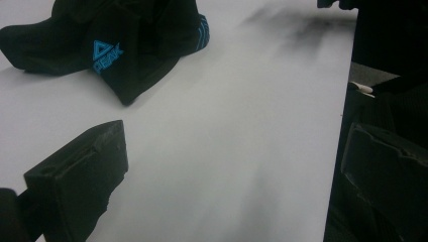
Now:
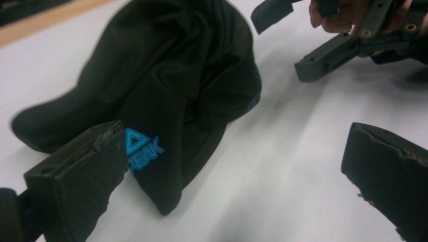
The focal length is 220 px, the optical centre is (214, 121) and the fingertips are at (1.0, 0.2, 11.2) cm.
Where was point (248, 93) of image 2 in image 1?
[192, 23]
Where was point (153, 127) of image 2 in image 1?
[115, 36]
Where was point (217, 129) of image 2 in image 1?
[171, 58]
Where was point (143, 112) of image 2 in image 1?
[108, 26]
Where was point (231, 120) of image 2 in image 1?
[183, 55]
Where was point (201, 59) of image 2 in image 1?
out of view
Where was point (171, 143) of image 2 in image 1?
[128, 45]
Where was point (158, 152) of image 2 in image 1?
[119, 54]
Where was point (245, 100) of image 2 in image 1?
[190, 30]
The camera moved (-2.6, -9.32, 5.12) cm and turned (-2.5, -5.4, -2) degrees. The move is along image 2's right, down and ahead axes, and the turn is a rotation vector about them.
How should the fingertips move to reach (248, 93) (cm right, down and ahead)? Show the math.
Same point in image 1: (192, 23)
Lens distortion: small
Corrected for the turn = (192, 23) rotated by (2.5, 5.4, 2) degrees = (216, 11)
Shift in y = 11 − 93 = -82 px
Pixels from centre = 11 − 121 = -110 px
Depth = (focal length × move down − pixels from centre × move ahead) / shift = (220 × (-9.32) − (-110) × 5.12) / (-82) = (-2050.4 − (-563.2)) / (-82) = -1487.2 / (-82) = 18.1 cm
Right of the camera = (x − centre x) × depth / focal length = (248 − 214) × 18.1 / 220 = 2.8 cm
Down from the camera = (y − centre y) × depth / focal length = (93 − 121) × 18.1 / 220 = -2.3 cm
From the fingertips = (right, down, depth) − fingertips = (2.8, -2.3, 18.1) − (1.0, 0.2, 11.2) = (1.8, -2.5, 6.9) cm
Would closing now pinch that exact spot? no
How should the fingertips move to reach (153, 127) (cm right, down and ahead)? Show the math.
Same point in image 1: (115, 36)
Lens distortion: small
Corrected for the turn = (115, 36) rotated by (2.5, 5.4, 2) degrees = (141, 25)
Shift in y = 25 − 127 = -102 px
Pixels from centre = 25 − 121 = -96 px
Depth = (focal length × move down − pixels from centre × move ahead) / shift = (220 × (-9.32) − (-96) × 5.12) / (-102) = (-2050.4 − (-491.52)) / (-102) = -1558.88 / (-102) = 15.3 cm
Right of the camera = (x − centre x) × depth / focal length = (153 − 214) × 15.3 / 220 = -4.2 cm
Down from the camera = (y − centre y) × depth / focal length = (127 − 121) × 15.3 / 220 = 0.4 cm
From the fingertips = (right, down, depth) − fingertips = (-4.2, 0.4, 15.3) − (1.0, 0.2, 11.2) = (-5.2, 0.2, 4.1) cm
Would closing now pinch that exact spot? no
